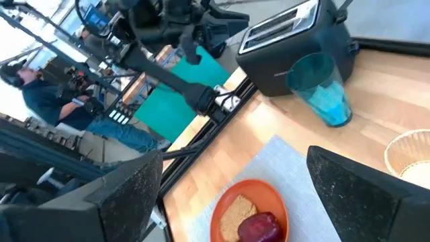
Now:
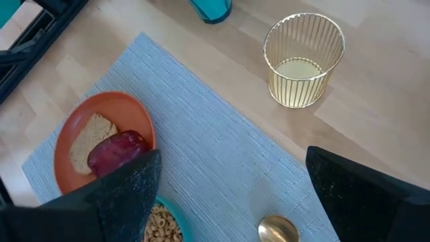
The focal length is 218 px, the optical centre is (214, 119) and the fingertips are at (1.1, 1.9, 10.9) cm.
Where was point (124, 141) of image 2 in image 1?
[264, 220]
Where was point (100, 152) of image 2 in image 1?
[247, 226]
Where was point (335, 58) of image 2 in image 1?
out of view
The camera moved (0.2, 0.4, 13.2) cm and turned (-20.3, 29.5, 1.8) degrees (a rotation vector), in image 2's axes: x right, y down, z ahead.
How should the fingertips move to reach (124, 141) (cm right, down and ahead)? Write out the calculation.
In image 1: (264, 220)
Lens distortion: small, but the point shifts too little to triangulate reliably
Depth ≈ 31.4 cm
Right of the camera = (x - centre x) × depth / focal length = (124 - 214) × 31.4 / 218 = -13.0 cm
Down from the camera = (y - centre y) × depth / focal length = (141 - 119) × 31.4 / 218 = 3.2 cm
From the fingertips = (right, down, depth) - fingertips = (-13.0, 3.2, 31.4) - (1.1, 1.9, 10.9) = (-14.1, 1.3, 20.5) cm
Between the fingers? no
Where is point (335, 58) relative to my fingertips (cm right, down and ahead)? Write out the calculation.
In image 1: out of view, so can't triangulate
Depth ≈ 23.3 cm
Right of the camera ≈ 13.1 cm
Down from the camera ≈ -6.7 cm
From the fingertips = (right, down, depth) - fingertips = (13.1, -6.7, 23.3) - (1.1, 1.9, 10.9) = (12.0, -8.6, 12.4) cm
Between the fingers? no
